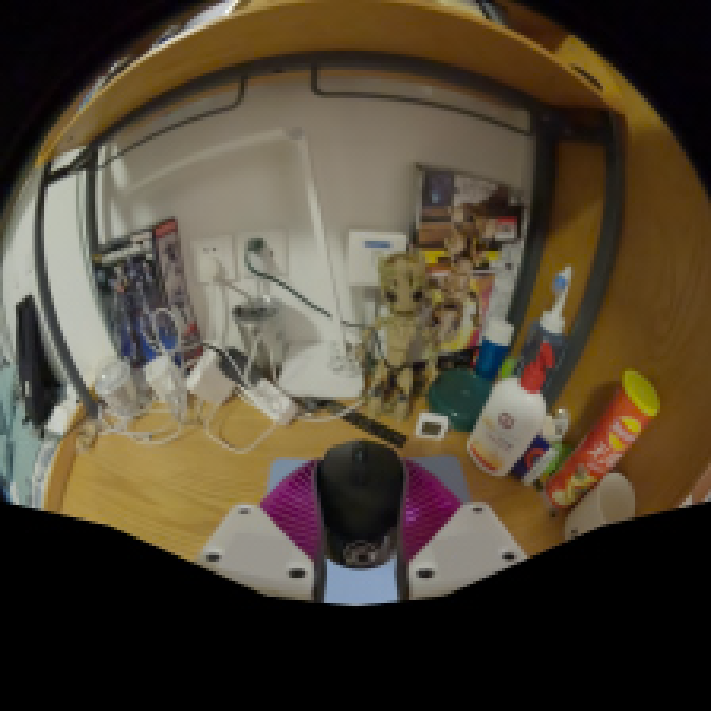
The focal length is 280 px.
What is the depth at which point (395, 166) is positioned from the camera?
366 mm

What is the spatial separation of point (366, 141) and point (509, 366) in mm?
479

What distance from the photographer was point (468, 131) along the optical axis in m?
0.318

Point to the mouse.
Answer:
[363,496]

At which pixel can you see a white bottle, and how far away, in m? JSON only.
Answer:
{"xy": [509, 426], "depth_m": 0.286}

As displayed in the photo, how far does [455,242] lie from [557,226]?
0.703ft

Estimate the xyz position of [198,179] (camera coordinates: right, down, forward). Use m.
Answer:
(-0.271, -0.301, 0.344)

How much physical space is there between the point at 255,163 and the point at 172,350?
0.370 m

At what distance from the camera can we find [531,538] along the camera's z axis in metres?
0.245

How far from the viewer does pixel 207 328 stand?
521mm

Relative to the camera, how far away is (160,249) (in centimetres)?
35.1

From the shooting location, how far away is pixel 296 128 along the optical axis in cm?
26.5

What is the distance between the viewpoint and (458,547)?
0.069m

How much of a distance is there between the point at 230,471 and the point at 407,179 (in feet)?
1.705

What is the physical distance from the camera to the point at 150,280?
1.200 ft

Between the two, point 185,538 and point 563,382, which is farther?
point 563,382

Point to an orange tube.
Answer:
[607, 436]

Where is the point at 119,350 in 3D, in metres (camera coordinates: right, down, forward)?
(-0.520, -0.009, 0.437)

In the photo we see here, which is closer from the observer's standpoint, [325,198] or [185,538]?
[185,538]
